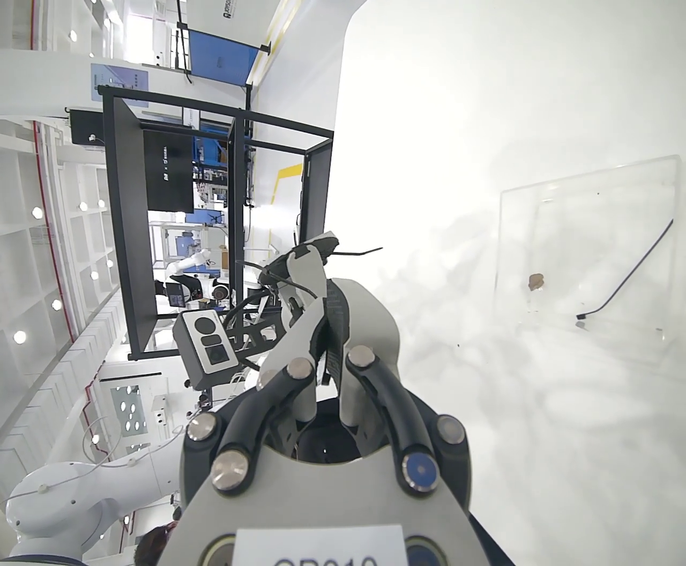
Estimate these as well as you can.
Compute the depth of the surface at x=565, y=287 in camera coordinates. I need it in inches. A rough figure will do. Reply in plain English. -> About 7 in from the camera.
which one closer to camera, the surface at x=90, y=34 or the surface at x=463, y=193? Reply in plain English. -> It looks like the surface at x=463, y=193 is nearer.
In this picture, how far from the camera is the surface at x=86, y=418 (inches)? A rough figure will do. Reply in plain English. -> 151 in.
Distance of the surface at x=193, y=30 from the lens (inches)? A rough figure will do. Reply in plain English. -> That's 95 in.
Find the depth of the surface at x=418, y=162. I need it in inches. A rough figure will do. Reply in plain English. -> Somewhere near 12 in.
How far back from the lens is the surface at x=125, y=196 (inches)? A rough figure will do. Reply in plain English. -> About 29 in from the camera.
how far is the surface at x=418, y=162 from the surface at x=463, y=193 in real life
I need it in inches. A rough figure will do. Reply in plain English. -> 3 in or so.
